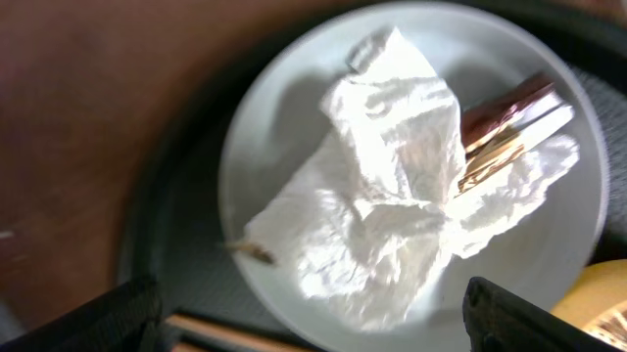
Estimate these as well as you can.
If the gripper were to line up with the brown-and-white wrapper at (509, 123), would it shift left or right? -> Right.
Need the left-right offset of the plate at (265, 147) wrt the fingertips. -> 26 mm left.
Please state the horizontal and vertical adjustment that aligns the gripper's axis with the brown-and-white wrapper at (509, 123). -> 100 mm right, 29 mm up.
